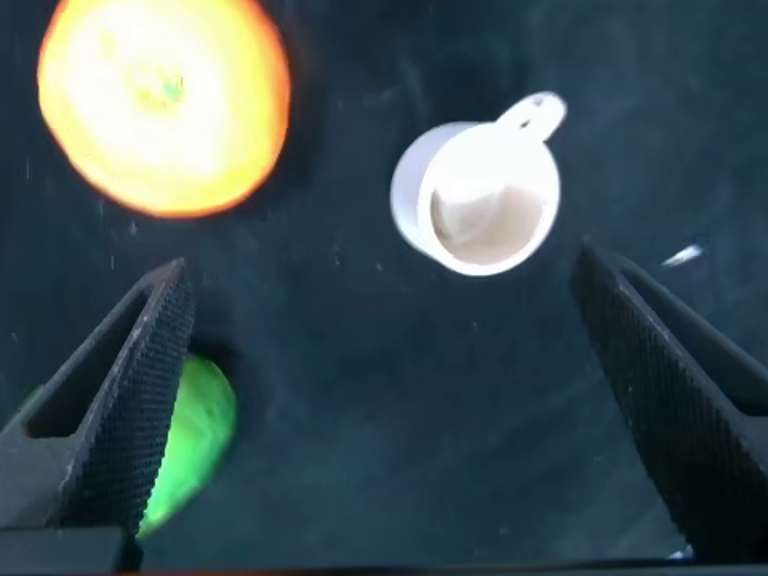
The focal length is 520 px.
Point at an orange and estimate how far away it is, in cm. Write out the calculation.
Location: (164, 74)
Opposite edges: (40, 108), (288, 108)
Span in the image = 288 − 40 = 248 px
True span ≈ 7.0 cm
Distance = focal length × true span ÷ span in the image = 520 × 7.0 ÷ 248 = 14.7 cm
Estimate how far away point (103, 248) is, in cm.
19.4
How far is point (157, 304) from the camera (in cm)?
10.2
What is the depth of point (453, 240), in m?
0.21
